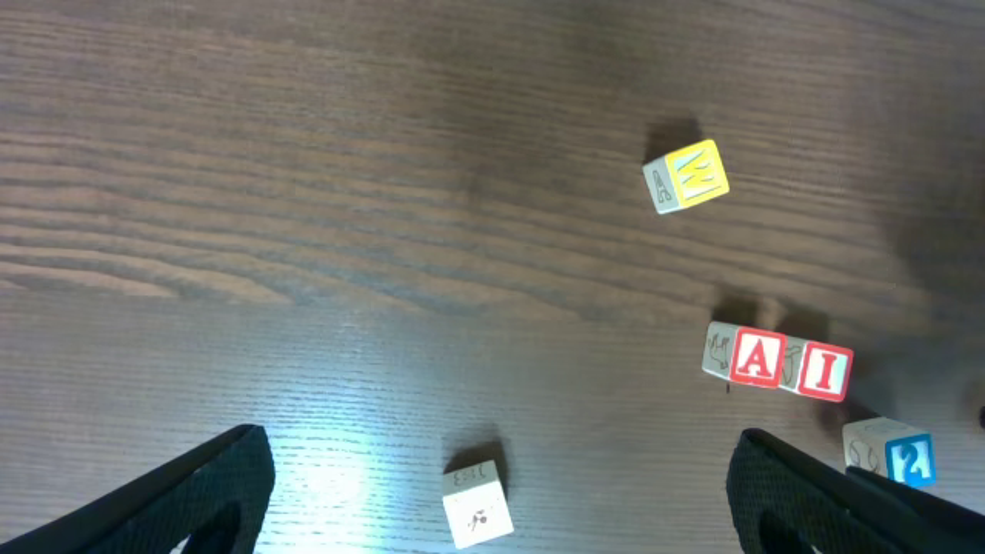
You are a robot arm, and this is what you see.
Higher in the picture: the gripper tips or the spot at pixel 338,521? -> The gripper tips.
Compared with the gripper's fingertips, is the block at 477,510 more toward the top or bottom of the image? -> Bottom.
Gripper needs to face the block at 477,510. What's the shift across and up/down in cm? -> Left 0.9cm; down 14.6cm.
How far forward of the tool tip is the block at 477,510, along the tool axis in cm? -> Approx. 10.5cm.
